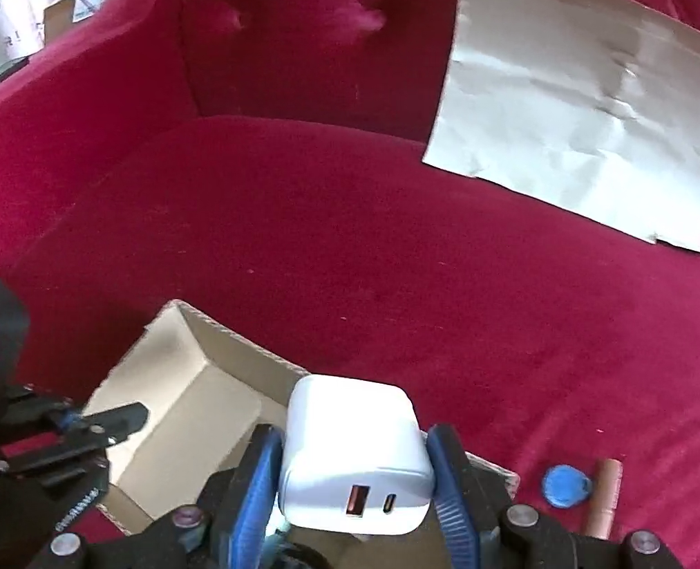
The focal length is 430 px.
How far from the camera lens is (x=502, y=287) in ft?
1.02

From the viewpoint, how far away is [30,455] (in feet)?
0.47

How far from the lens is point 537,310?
0.29 meters

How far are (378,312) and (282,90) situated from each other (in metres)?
0.37

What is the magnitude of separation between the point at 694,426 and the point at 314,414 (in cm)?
28.7

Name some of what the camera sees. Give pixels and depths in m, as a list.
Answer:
- white USB charger [353,458]: 0.100 m
- blue key fob [564,486]: 0.209 m
- box [184,393]: 0.267 m
- brown tube [605,496]: 0.195 m
- creased paper sheet [591,102]: 0.339 m

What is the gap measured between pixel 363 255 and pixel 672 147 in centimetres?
33.1

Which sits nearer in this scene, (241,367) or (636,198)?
(241,367)

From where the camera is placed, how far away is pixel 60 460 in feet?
0.50

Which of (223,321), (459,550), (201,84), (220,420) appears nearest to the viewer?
(459,550)

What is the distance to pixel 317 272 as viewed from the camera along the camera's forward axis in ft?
1.09

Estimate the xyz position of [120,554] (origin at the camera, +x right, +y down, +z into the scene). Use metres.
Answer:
(-0.047, 0.053, 0.063)

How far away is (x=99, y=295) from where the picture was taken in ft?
1.10

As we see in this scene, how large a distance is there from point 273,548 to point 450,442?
0.13m

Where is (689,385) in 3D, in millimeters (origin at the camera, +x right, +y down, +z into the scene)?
(259, 69, 239)

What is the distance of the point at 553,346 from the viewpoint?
0.900 feet

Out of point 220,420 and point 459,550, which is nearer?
point 459,550

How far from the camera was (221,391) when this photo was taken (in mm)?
267
